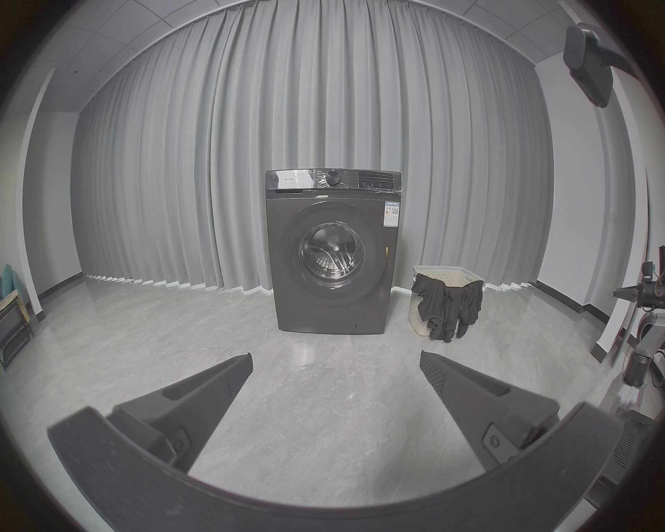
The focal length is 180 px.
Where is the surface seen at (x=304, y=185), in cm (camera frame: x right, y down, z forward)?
(-11.3, -33.6, 71.1)

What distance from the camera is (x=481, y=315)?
1.075m

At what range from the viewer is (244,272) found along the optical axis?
1383 millimetres

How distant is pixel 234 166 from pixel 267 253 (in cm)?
70.9

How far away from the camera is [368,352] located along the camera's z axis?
0.844 metres

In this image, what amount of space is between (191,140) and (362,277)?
1678 millimetres

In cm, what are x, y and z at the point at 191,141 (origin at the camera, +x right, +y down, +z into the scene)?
(-113.1, -100.2, 103.0)

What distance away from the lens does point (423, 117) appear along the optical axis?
3.320 feet

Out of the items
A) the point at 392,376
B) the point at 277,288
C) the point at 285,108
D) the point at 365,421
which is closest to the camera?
the point at 365,421

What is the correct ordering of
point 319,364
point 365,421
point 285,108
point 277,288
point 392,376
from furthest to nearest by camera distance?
point 285,108 > point 277,288 > point 319,364 > point 392,376 > point 365,421

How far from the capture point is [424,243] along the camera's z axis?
1.382 meters

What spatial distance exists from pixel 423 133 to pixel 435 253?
0.940 metres

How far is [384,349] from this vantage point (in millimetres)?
862

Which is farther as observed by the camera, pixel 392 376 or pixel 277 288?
pixel 277 288

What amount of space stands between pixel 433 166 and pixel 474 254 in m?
0.847

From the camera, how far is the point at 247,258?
137.4 centimetres

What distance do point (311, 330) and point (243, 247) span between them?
85.7 cm

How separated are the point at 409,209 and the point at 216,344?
5.171 feet

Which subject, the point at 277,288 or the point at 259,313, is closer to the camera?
the point at 277,288

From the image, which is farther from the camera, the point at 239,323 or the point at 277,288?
the point at 239,323

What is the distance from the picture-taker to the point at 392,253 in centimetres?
80.3

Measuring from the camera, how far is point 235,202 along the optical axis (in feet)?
3.958

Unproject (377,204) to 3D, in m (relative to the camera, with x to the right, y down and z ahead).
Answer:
(0.192, -0.262, 0.734)
